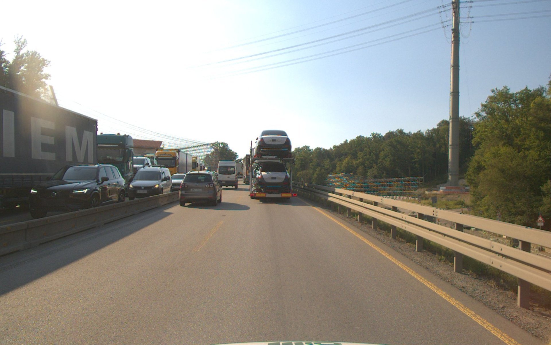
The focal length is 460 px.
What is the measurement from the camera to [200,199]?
2061 cm

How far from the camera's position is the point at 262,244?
9.77m

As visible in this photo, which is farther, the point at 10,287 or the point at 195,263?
the point at 195,263

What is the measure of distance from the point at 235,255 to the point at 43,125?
510 inches

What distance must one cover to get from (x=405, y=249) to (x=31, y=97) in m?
14.5

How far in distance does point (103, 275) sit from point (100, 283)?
0.54m

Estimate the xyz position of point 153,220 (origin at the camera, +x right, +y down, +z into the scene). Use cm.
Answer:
(-398, 153, 1465)

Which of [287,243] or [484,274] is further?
[287,243]

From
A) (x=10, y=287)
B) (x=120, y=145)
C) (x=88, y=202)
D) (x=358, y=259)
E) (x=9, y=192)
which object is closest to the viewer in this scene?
(x=10, y=287)

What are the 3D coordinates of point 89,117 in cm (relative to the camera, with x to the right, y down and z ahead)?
(-941, -243, 2283)

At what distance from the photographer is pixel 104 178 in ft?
53.0

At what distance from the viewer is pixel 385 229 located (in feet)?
45.1

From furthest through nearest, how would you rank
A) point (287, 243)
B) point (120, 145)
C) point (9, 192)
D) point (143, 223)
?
point (120, 145) → point (9, 192) → point (143, 223) → point (287, 243)

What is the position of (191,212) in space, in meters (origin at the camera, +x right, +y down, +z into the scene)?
(-3.34, 1.56, 17.49)

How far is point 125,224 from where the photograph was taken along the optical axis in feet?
44.3

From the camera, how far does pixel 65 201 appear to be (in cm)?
1432

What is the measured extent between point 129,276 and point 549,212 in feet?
199

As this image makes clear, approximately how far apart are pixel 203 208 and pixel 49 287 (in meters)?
14.3

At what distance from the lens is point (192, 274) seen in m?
6.84

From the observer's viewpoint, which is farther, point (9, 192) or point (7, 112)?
point (9, 192)

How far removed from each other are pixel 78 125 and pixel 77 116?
0.44 meters

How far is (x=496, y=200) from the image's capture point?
211ft

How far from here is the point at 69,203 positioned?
1466 cm
